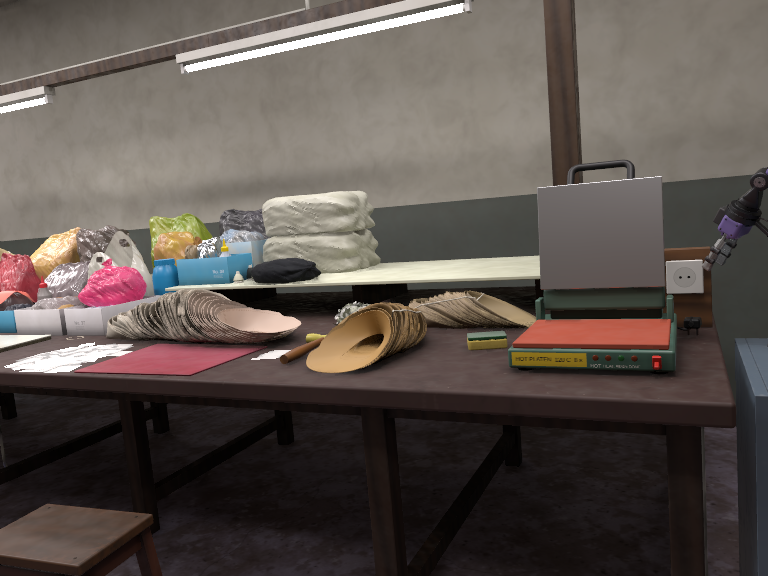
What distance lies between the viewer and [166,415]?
11.348ft

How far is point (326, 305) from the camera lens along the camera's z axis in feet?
8.51

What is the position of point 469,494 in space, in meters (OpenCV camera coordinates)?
(0.276, 0.666, 2.067)

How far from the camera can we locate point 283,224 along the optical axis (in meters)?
2.62

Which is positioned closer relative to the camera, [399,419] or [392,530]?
[392,530]

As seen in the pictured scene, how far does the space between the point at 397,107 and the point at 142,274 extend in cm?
152.3

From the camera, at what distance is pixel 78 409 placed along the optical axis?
4063 millimetres

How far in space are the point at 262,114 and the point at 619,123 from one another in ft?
6.35

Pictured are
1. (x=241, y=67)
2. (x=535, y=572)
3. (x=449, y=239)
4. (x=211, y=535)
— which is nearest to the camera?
(x=535, y=572)

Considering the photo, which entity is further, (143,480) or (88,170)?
(88,170)

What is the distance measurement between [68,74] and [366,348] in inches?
85.04

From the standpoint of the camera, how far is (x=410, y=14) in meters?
2.22

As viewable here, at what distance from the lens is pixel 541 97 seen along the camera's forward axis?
301.4 centimetres

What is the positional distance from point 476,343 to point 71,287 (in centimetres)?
204.8

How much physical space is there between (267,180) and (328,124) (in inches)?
19.98

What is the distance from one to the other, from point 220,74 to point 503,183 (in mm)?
1811

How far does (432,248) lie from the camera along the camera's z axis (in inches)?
131.67

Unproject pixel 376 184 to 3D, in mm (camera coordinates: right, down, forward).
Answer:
(-40, -554, 3430)

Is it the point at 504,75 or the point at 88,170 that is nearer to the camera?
the point at 504,75

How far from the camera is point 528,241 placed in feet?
10.27

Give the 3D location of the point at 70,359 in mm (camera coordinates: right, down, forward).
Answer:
(-921, 210, 1882)

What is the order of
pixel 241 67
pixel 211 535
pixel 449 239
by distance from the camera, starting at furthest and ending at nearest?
pixel 241 67 → pixel 449 239 → pixel 211 535

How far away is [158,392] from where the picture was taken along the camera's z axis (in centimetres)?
156.8
